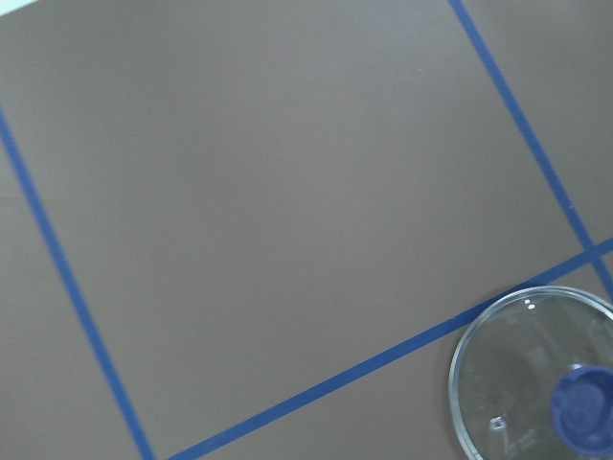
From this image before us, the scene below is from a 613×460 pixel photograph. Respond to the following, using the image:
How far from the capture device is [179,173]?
1.226ft

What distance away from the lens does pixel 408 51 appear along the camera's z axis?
1.276 feet

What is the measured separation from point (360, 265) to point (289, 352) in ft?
0.300

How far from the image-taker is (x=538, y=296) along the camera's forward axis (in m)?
0.371

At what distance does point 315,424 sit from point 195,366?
0.351 feet

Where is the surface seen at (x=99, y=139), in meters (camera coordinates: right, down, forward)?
(-0.175, -0.078, 0.375)

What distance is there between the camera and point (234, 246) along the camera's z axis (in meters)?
0.369

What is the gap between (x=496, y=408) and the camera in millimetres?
362

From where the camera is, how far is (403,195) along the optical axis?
14.84 inches

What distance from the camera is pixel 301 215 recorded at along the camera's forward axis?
1.225ft

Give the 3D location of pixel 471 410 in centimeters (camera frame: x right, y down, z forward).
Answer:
(13.4, 14.5, 36.1)

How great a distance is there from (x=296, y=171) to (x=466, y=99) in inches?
6.36

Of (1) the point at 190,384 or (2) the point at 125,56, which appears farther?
(2) the point at 125,56

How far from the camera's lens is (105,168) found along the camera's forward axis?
14.67 inches

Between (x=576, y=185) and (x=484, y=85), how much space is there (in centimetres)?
11.7

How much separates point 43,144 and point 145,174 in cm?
9.0

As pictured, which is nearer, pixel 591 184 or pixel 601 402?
pixel 601 402

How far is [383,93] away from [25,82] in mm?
306

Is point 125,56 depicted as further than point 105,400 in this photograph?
Yes

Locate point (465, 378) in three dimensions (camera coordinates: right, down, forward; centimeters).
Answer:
(13.0, 12.0, 36.4)

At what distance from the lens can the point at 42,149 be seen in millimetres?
373
